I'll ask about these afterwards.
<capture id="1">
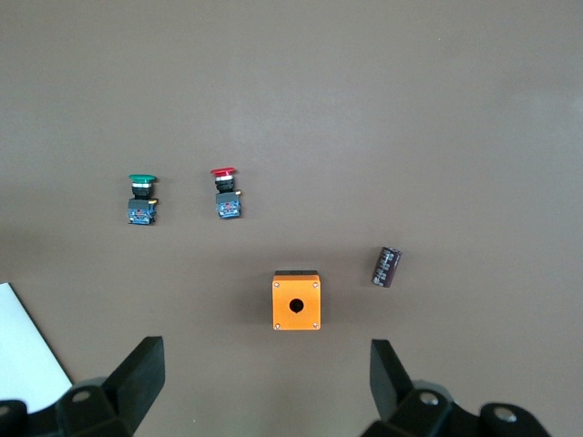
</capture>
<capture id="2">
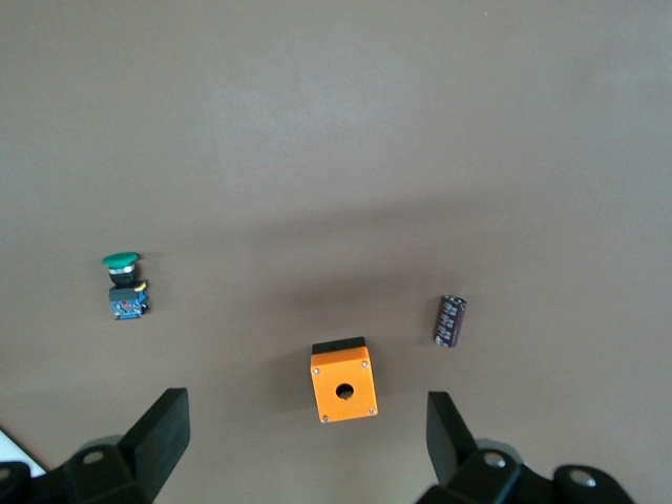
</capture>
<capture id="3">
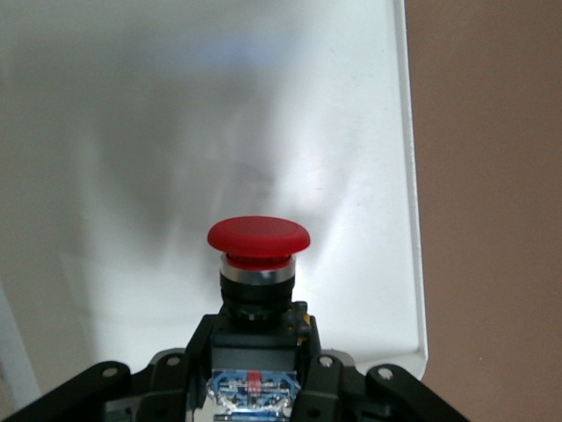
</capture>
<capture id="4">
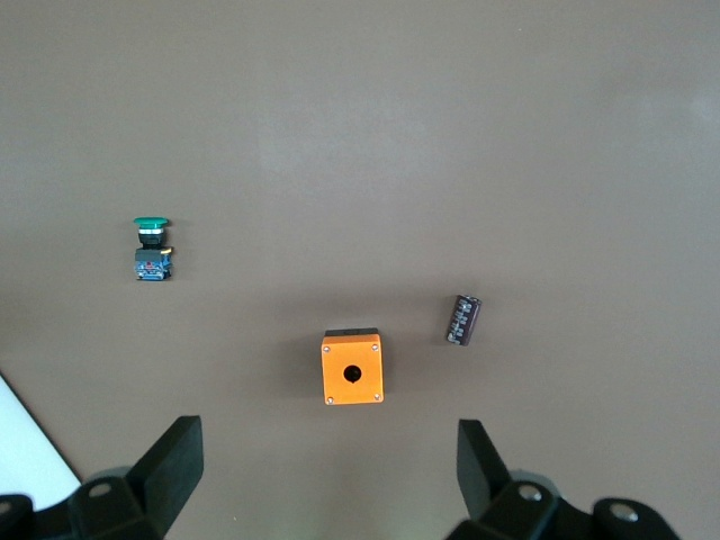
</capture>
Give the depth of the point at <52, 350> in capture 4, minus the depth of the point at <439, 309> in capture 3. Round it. 9 inches
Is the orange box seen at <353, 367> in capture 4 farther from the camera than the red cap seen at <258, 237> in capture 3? yes
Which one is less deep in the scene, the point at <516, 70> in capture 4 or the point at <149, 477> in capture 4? the point at <149, 477> in capture 4
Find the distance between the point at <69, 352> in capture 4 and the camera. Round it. approximately 23 inches
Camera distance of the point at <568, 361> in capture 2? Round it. approximately 22 inches
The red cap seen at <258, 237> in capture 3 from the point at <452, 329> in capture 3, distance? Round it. approximately 13 inches
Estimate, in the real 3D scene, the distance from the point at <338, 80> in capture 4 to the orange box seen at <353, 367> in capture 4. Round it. approximately 14 inches
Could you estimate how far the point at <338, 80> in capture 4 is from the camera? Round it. approximately 21 inches
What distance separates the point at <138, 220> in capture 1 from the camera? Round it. approximately 22 inches
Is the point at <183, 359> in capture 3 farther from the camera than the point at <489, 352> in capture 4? no
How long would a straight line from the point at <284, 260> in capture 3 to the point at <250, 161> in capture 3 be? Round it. approximately 3 inches
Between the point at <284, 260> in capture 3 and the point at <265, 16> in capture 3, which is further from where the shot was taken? the point at <265, 16> in capture 3
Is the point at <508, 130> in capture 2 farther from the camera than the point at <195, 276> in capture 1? no
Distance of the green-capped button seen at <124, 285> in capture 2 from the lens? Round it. approximately 19 inches
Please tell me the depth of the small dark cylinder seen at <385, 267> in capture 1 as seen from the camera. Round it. approximately 22 inches
